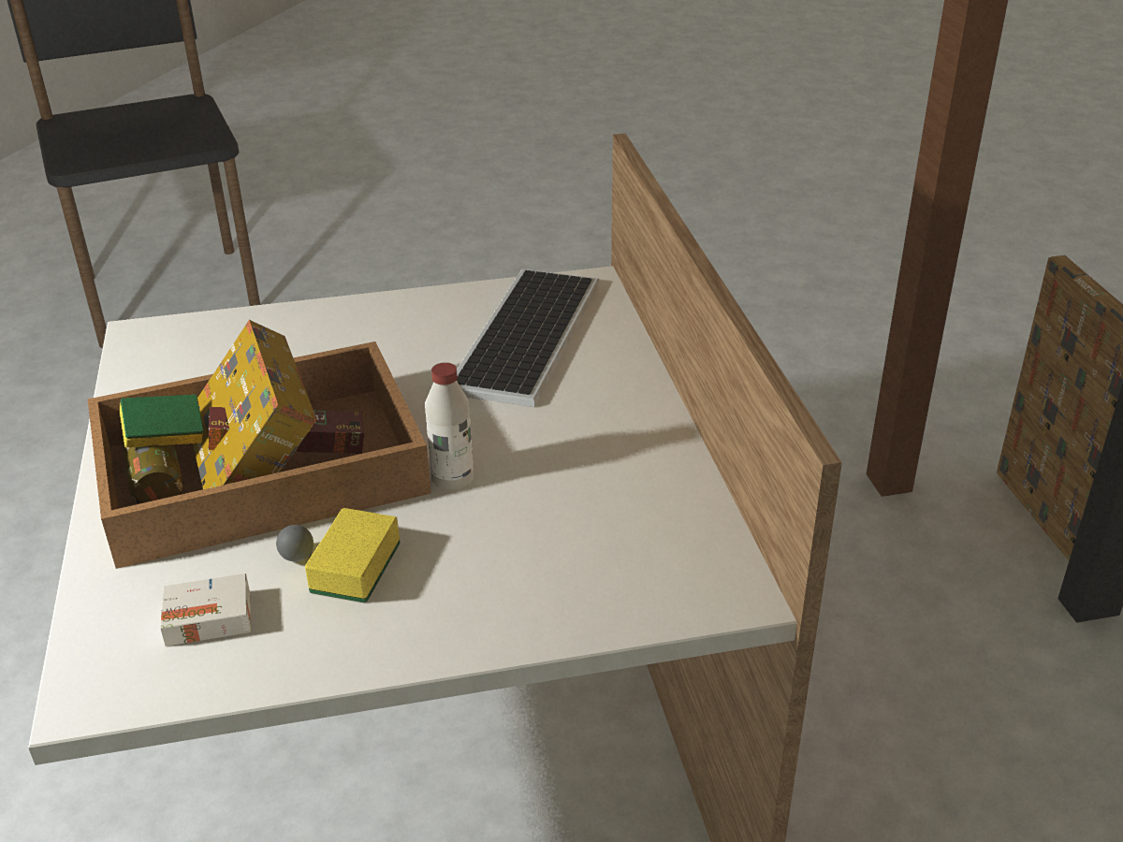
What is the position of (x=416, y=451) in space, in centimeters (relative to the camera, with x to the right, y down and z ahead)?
(-17.6, 3.7, 148.8)

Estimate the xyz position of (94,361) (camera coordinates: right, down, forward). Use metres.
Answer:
(-1.145, -0.146, 3.006)

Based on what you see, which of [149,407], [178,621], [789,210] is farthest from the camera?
[789,210]

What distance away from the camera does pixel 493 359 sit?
175.7cm

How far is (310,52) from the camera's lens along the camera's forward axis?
4.874m

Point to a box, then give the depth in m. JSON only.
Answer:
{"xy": [254, 409], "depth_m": 1.458}

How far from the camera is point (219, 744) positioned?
2028 mm

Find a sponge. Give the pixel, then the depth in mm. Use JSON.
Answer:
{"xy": [161, 420], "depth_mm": 1513}

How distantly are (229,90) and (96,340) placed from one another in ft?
5.823

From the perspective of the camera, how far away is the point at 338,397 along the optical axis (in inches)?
66.97

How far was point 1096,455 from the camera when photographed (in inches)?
87.79

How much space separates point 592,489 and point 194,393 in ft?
1.787

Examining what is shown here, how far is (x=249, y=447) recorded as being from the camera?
1432 mm

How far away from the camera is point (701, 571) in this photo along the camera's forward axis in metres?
1.408

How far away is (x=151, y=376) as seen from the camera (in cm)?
176.0

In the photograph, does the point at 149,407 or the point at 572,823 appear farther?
the point at 572,823

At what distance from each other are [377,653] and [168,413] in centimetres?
44.4

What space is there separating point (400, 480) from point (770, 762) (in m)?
0.571

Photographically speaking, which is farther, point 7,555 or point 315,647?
point 7,555
